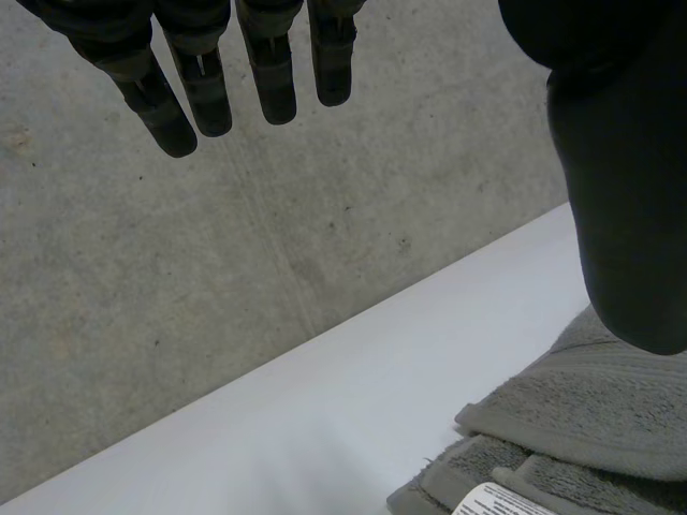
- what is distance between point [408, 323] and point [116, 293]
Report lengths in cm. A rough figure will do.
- approx. 40 cm
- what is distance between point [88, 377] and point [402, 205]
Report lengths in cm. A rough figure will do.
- approx. 53 cm
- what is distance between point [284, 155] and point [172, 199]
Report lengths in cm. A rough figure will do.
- approx. 18 cm
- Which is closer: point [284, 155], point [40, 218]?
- point [40, 218]
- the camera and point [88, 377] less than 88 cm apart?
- yes
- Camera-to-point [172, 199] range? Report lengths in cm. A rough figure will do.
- approx. 59 cm
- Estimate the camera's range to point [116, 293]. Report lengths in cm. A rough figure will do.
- approx. 56 cm
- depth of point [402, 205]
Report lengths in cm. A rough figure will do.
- approx. 73 cm
